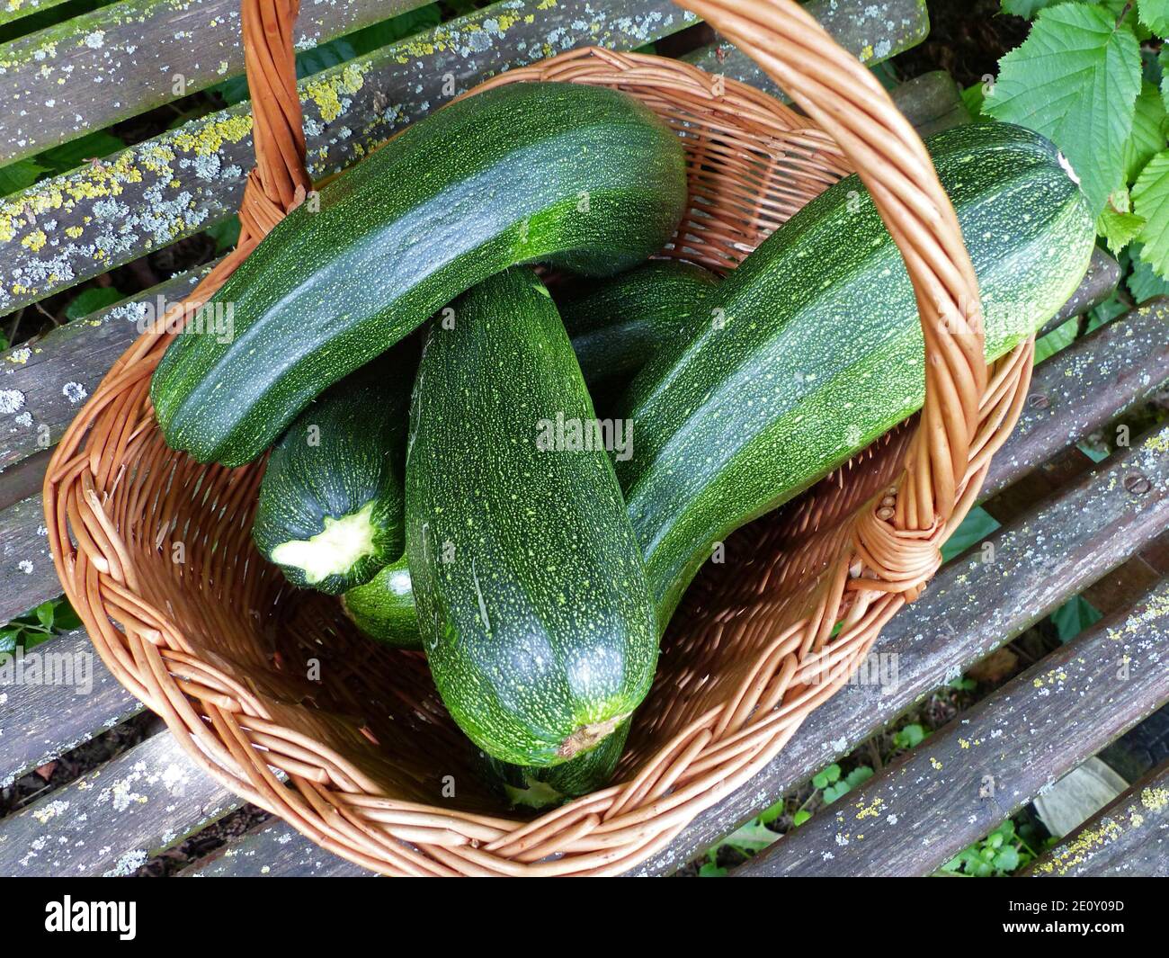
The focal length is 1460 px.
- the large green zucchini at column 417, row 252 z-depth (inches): 27
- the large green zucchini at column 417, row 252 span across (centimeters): 8
